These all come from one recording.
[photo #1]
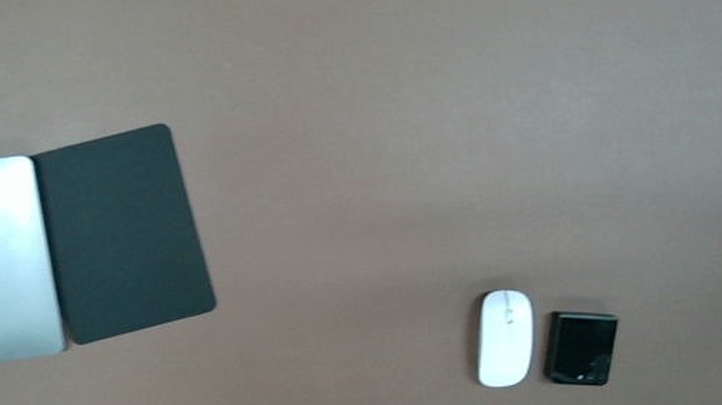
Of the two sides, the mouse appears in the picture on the right.
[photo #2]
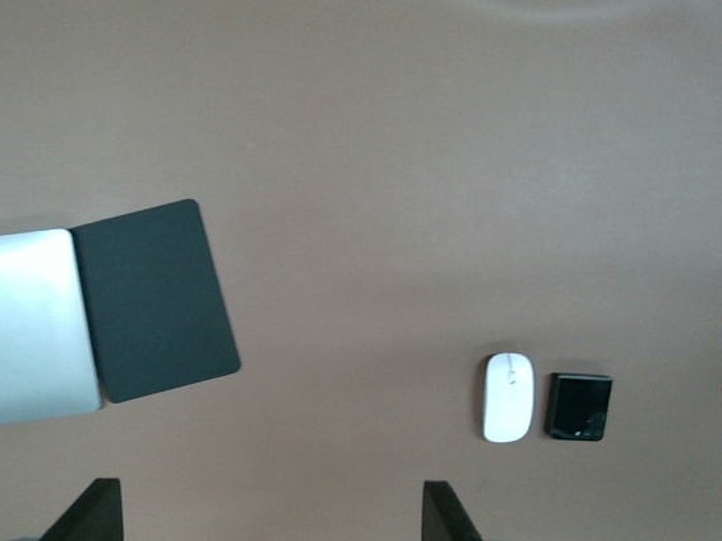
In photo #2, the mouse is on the right.
